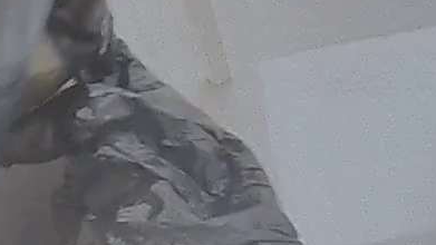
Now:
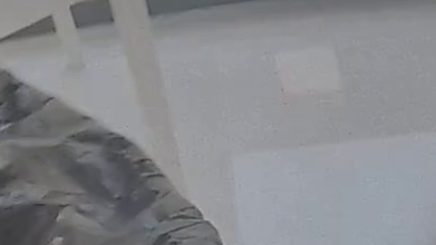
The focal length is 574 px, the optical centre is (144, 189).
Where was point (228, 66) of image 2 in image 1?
out of view
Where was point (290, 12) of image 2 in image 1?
out of view
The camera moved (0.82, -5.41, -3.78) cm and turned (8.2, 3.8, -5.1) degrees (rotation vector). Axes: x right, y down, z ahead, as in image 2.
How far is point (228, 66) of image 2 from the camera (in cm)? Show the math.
Same point in image 1: out of view, so can't triangulate
Estimated depth: about 91.5 cm
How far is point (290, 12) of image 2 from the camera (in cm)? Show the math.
Same point in image 1: out of view, so can't triangulate
Estimated depth: about 97.0 cm
